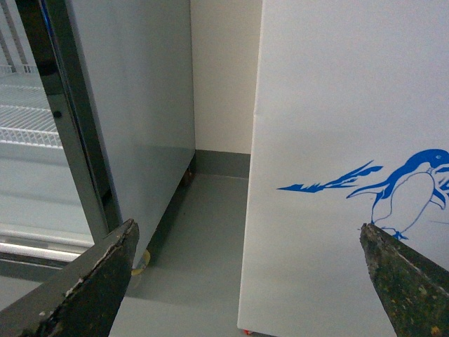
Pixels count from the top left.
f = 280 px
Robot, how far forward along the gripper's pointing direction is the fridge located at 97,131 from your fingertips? around 0.296 m
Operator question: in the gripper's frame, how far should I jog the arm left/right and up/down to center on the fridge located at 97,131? left: 0.190 m, then down: 0.079 m
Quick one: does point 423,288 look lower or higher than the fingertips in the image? lower
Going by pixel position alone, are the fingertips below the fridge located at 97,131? yes
